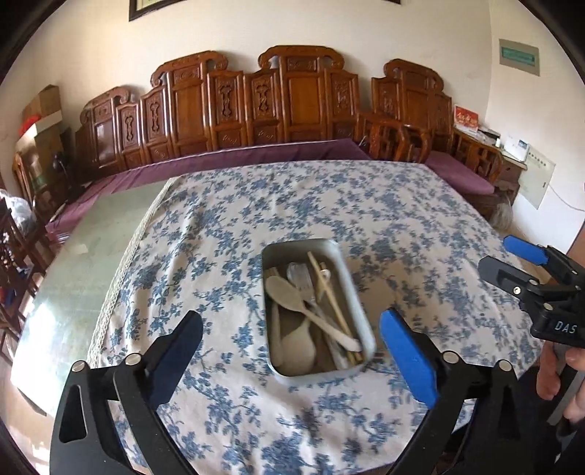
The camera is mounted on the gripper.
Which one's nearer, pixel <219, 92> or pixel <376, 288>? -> pixel <376, 288>
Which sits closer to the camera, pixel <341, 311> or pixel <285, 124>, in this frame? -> pixel <341, 311>
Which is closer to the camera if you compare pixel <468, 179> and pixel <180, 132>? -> pixel <468, 179>
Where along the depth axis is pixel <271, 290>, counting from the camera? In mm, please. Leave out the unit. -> 310
